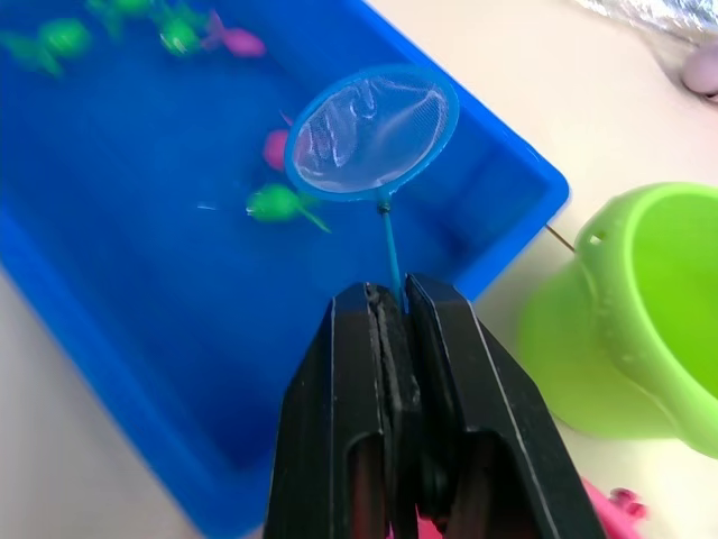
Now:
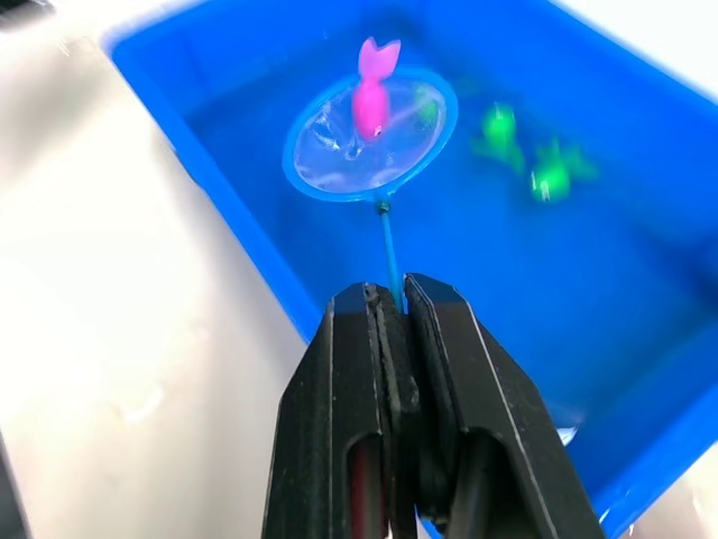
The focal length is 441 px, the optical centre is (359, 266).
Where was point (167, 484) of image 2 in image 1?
out of view
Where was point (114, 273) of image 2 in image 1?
out of view
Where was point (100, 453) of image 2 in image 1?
out of view
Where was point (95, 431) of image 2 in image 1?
out of view
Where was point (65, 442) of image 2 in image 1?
out of view
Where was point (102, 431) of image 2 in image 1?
out of view
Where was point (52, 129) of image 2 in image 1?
out of view
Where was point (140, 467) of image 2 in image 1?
out of view
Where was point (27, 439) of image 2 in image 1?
out of view
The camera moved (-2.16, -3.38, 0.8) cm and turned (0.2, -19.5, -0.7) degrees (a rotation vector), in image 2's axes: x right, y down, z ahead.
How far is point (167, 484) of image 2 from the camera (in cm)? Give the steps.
Match in image 1: out of view, so can't triangulate
Estimated depth: about 20.1 cm
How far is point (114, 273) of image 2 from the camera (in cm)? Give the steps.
Match in image 1: out of view, so can't triangulate
Estimated depth: about 25.3 cm
